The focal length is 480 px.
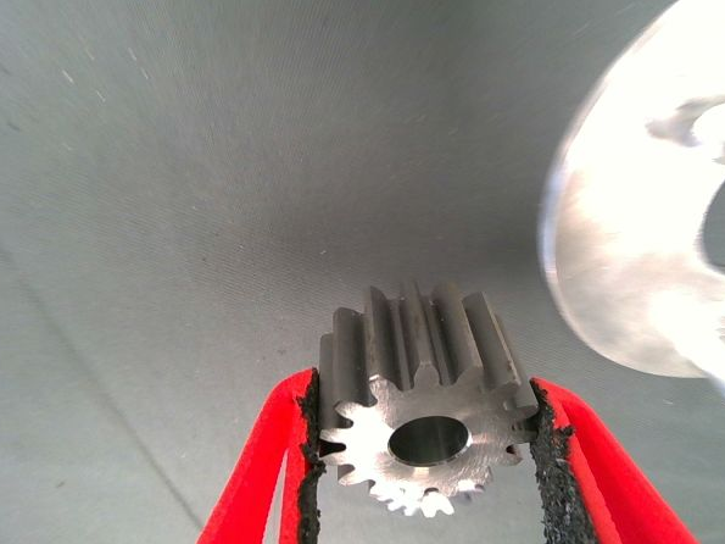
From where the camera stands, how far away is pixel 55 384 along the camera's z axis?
169mm

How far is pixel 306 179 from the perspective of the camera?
0.425 ft

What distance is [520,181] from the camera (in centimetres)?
13.0

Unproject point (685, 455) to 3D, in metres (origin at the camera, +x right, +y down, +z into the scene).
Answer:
(0.143, 0.081, 0.202)

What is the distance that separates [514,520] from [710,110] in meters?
0.198

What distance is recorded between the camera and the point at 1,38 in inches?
4.31

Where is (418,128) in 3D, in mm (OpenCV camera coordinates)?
(15, -37, 122)

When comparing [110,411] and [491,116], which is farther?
[110,411]

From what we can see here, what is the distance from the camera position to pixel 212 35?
0.110 m

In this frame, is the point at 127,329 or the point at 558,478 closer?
the point at 558,478

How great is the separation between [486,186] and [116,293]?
4.58 inches

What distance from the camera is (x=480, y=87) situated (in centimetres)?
11.7

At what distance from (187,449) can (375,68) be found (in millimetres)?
160

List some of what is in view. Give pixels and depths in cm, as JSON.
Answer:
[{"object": "planetary gear", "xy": [422, 409], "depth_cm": 8.3}]

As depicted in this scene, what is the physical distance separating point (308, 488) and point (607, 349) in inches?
4.99

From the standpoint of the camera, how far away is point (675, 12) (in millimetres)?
106

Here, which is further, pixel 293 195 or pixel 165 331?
pixel 165 331

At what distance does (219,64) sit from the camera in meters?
0.113
